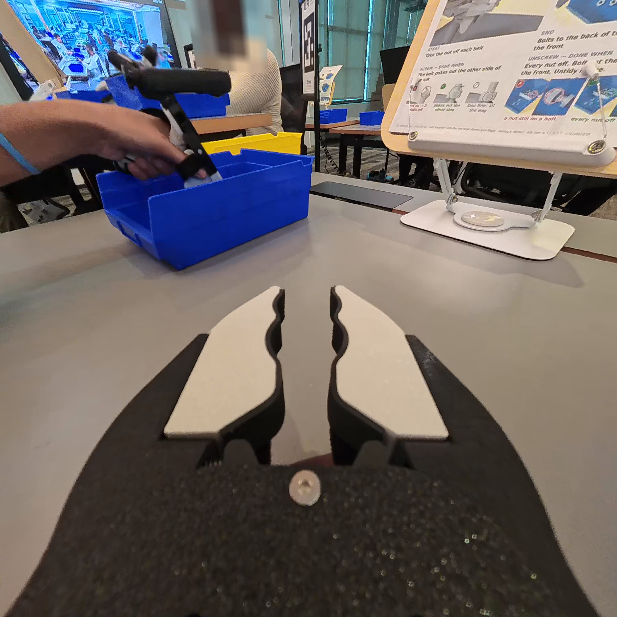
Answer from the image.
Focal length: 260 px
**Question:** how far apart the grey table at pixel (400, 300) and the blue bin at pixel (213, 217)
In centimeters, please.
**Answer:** 27.3cm.

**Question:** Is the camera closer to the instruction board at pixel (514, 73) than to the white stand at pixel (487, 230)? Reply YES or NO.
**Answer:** YES.

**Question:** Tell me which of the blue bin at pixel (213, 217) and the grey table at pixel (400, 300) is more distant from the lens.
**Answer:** The blue bin.

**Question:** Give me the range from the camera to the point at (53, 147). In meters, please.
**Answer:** 0.301m.

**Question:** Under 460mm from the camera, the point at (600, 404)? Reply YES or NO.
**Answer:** YES.

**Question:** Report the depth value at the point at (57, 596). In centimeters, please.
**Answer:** 3.8cm.

